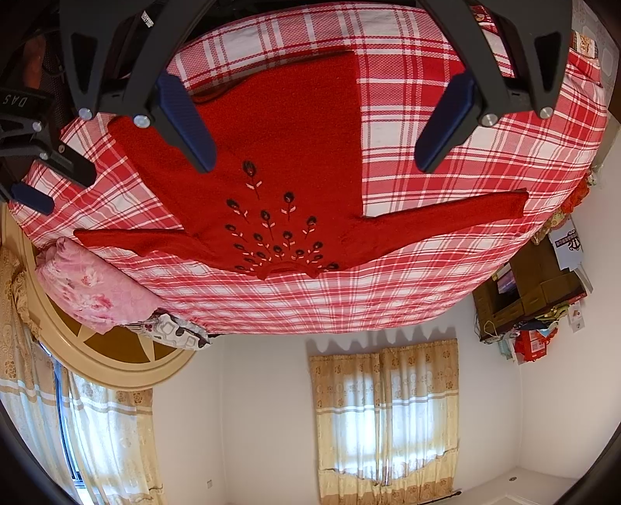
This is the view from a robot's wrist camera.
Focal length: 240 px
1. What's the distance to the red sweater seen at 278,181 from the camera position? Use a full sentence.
The distance from the camera to the red sweater seen at 278,181 is 357 mm.
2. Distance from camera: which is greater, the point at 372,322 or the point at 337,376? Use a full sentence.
Of the point at 372,322 and the point at 337,376, the camera is farther from the point at 337,376.
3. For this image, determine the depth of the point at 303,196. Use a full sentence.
The point at 303,196 lies at roughly 387 mm from the camera.
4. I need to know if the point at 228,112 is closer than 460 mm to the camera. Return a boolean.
True
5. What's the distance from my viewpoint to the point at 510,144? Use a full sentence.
The depth of the point at 510,144 is 270 mm.
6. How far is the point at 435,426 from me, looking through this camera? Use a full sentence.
The point at 435,426 has a depth from the camera of 1544 mm.
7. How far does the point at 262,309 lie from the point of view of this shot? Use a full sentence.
Relative to the camera, the point at 262,309 sits at a depth of 954 mm.
